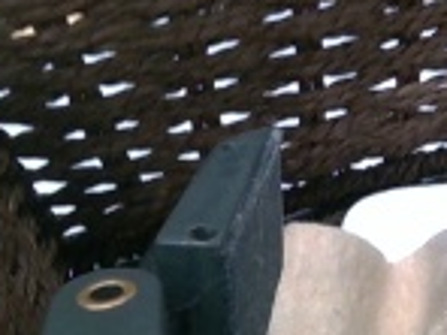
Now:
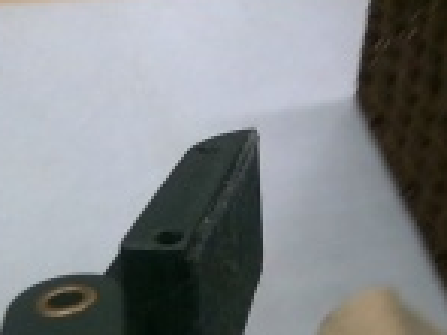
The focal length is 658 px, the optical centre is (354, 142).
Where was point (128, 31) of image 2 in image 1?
out of view
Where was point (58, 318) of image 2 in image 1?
on the gripper
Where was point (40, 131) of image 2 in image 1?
out of view
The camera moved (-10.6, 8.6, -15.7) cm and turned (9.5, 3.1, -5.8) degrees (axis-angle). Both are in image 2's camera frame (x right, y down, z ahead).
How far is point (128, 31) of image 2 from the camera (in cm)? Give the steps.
In image 1: out of view, so can't triangulate
Depth ~ 36.7 cm
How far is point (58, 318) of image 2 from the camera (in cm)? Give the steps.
In image 1: it moves with the camera, so can't triangulate
Depth ~ 6.3 cm
